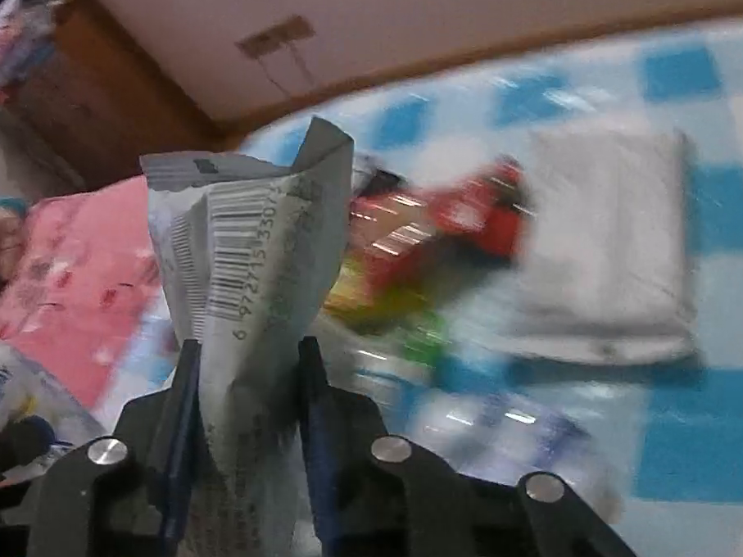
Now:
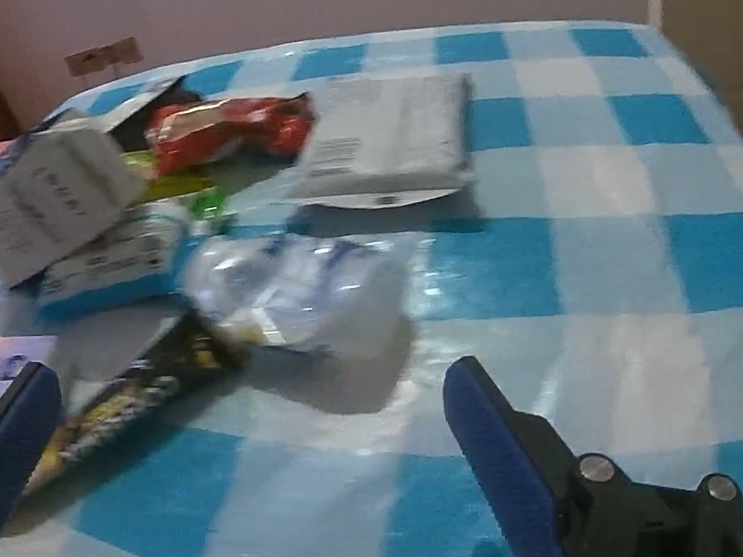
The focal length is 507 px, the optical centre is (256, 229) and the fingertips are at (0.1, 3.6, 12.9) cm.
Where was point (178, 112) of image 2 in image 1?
[382, 212]
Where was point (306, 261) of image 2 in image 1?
[527, 438]
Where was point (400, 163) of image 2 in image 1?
[622, 300]
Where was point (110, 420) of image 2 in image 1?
out of view
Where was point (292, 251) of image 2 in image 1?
[512, 423]
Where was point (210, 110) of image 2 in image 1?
[416, 209]
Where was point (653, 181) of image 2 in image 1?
out of view
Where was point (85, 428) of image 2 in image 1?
out of view
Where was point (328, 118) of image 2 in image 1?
[540, 216]
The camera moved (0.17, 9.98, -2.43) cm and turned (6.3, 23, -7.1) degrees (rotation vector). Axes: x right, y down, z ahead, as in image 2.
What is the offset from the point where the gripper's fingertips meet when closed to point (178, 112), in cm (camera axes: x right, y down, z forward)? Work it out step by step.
In image 1: (382, 212)
Lens distortion: small
Without the rotation = (382, 212) rotated by (-6.3, -23, 7.1) degrees = (173, 271)
Parallax in y = 271 − 112 = 159 px
Pixels from centre = 271 − 229 = 42 px
Depth = (focal length × move down − pixels from centre × move ahead) ÷ parallax = (507 × 9.98 − 42 × (-2.43)) ÷ 159 = (5059.86 − (-102.06)) ÷ 159 = 5161.92 ÷ 159 = 32.5 cm
Right of the camera ≈ -5.1 cm
Down from the camera ≈ -7.7 cm
From the fingertips = (right, down, depth) − fingertips = (-5.1, -7.7, 32.5) − (0.1, 3.6, 12.9) = (-5.2, -11.3, 19.6) cm
Between the fingers? no
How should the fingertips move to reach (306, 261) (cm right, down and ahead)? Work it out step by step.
In image 1: (527, 438)
Lens distortion: too large to triangulate
Depth ≈ 21.0 cm
Right of the camera = (x − centre x) × depth ÷ focal length = (306 − 256) × 21.0 ÷ 507 = 2.1 cm
Down from the camera = (y − centre y) × depth ÷ focal length = (261 − 229) × 21.0 ÷ 507 = 1.3 cm
From the fingertips = (right, down, depth) − fingertips = (2.1, 1.3, 21.0) − (0.1, 3.6, 12.9) = (2.0, -2.3, 8.1) cm
Between the fingers? no
